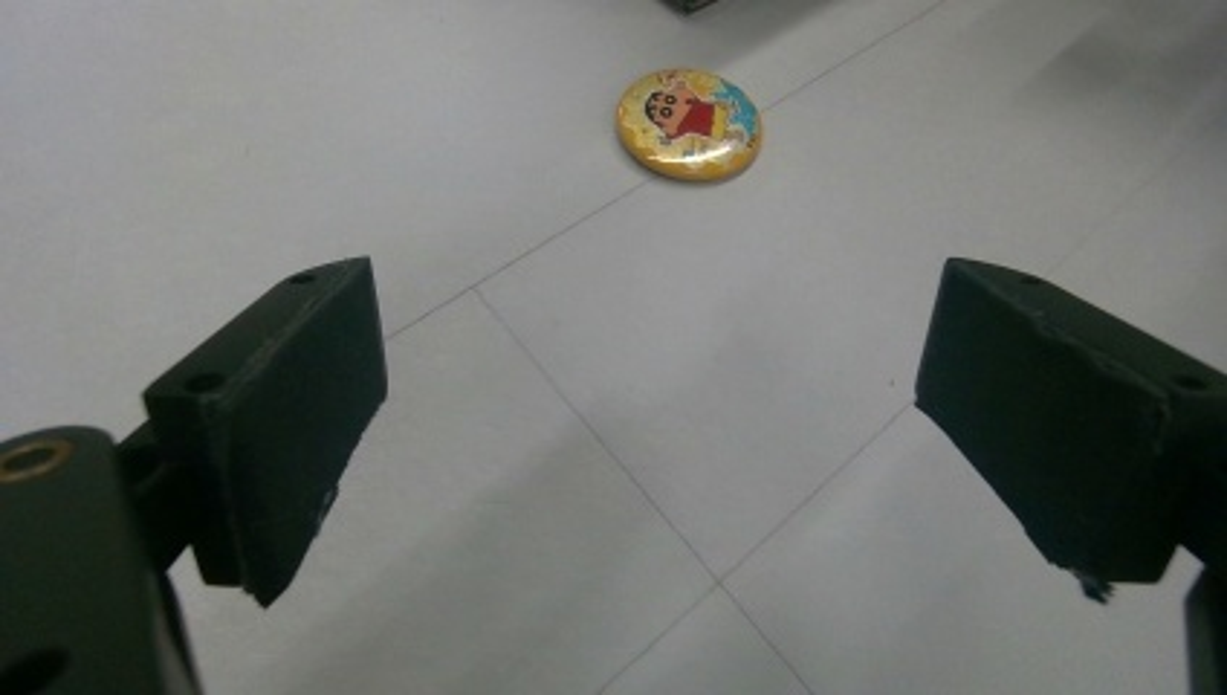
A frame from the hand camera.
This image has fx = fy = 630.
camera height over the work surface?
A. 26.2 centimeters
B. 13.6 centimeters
B.
